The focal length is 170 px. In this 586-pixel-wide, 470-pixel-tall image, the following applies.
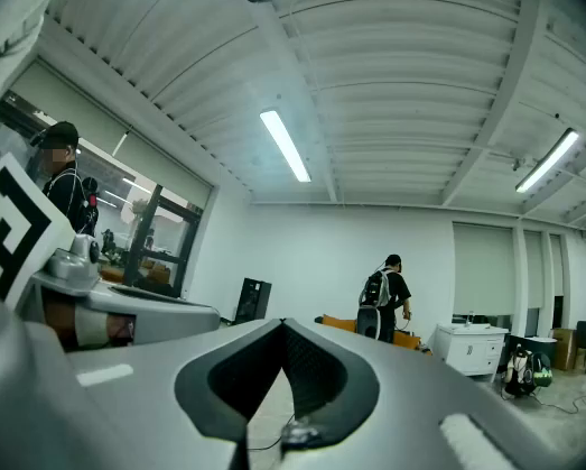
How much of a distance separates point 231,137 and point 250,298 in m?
2.50

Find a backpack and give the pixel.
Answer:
[382, 288]

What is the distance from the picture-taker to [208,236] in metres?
2.71

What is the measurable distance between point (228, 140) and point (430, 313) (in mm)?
3870

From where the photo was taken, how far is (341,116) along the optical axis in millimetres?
1502

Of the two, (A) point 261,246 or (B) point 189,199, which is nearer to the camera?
(B) point 189,199

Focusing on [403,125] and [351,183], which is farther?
[351,183]

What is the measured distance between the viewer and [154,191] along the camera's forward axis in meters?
2.05

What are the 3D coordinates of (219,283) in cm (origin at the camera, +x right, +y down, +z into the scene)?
(-139.7, 91.5, 296.8)

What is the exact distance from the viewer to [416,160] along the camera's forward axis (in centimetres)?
179.6

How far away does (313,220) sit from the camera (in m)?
3.15

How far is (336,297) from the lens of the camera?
2.58m

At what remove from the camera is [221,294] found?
3034mm

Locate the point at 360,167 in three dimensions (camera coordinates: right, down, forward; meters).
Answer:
(0.944, -0.940, 2.211)

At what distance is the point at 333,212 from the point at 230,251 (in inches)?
83.34

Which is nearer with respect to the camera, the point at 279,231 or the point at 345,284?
the point at 345,284

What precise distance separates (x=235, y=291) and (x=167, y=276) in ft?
4.47

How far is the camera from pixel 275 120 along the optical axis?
1287 millimetres
